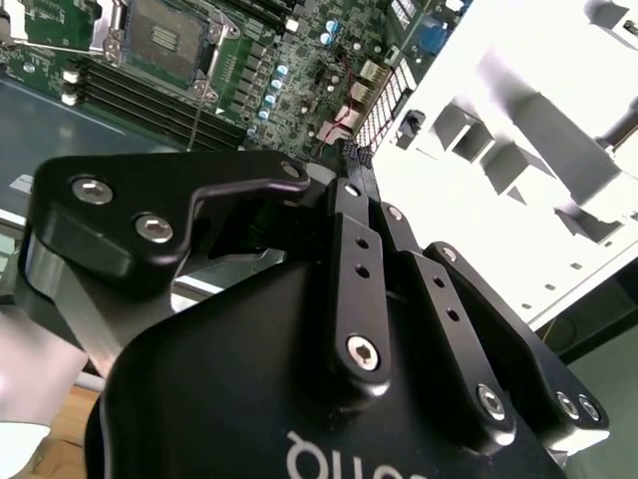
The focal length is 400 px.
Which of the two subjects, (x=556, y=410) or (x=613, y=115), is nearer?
(x=556, y=410)

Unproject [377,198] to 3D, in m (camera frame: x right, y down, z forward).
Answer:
(0.021, -0.014, 0.137)

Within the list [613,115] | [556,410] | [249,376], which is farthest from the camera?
[613,115]

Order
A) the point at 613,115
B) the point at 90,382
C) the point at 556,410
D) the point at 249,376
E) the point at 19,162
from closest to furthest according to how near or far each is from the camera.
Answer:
1. the point at 249,376
2. the point at 556,410
3. the point at 19,162
4. the point at 613,115
5. the point at 90,382

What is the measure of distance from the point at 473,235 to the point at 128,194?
41.4 centimetres

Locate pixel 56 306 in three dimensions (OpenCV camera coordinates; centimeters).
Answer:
(-5.3, 1.4, 7.9)

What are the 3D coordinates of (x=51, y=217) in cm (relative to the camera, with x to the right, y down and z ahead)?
(-4.6, -0.4, 6.8)

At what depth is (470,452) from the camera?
73mm

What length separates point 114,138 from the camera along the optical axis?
0.342 metres

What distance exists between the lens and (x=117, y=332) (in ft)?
0.220

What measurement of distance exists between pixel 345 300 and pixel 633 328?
208.9 cm

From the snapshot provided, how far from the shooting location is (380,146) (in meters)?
0.193

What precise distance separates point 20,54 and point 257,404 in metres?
0.392

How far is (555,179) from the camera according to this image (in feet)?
1.147

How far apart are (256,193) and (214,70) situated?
25.6 cm

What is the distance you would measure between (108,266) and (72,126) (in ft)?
1.065

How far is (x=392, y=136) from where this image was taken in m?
0.190

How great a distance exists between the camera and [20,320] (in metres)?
0.402

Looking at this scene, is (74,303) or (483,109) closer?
(74,303)

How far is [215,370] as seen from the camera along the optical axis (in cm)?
6.2

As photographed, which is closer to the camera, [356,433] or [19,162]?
[356,433]

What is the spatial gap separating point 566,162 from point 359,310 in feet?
0.849

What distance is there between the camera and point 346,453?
0.202 feet
